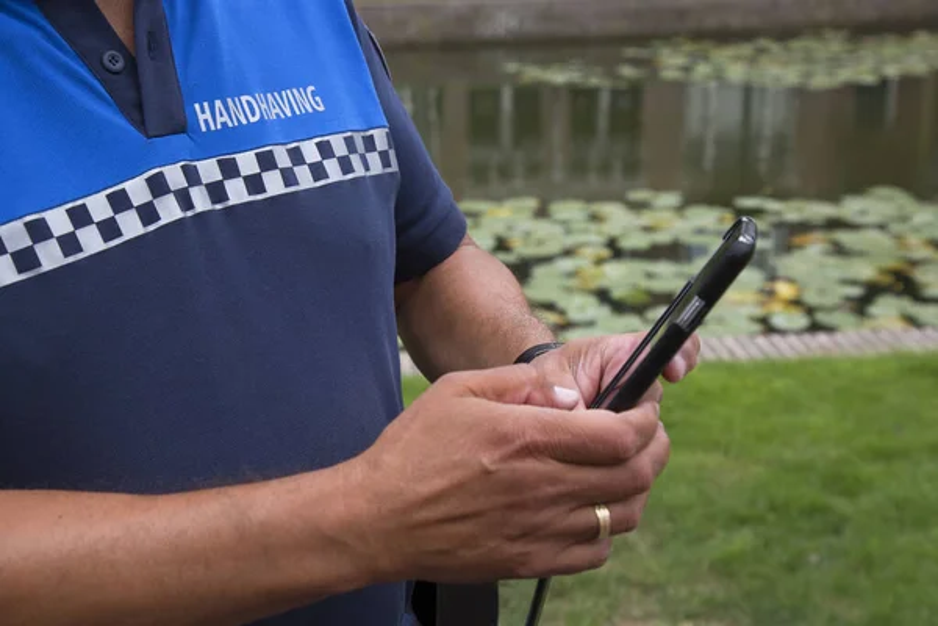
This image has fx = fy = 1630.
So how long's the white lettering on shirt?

0.072 m.

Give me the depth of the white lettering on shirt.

0.933 m.

